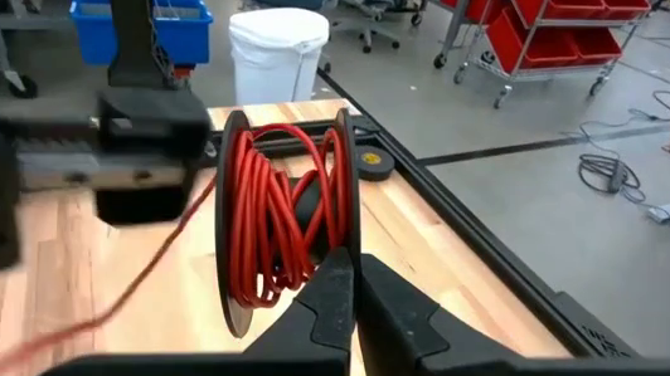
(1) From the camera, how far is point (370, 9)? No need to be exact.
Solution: 3.5 m
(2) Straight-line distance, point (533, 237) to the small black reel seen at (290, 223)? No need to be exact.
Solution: 2.0 m
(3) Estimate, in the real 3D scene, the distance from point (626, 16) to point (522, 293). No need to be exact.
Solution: 3.4 m
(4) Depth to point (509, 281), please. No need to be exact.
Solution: 0.5 m
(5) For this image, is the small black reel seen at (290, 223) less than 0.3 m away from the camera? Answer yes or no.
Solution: yes
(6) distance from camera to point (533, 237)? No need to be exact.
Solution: 1.9 m
